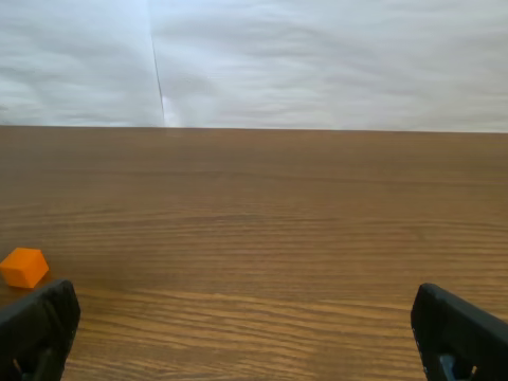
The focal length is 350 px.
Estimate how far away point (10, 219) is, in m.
0.418
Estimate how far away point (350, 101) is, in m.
0.583
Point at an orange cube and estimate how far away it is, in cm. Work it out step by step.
Pixel: (23, 268)
Endpoints: (8, 284), (41, 251)
Apparent size = √((41 - 8)² + (284 - 251)²) = 47 px
Real size ≈ 4.4 cm
Distance from the camera = focal length × real size / apparent size = 350 × 4.4 / 47 = 32.8 cm
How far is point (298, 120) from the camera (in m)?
0.611
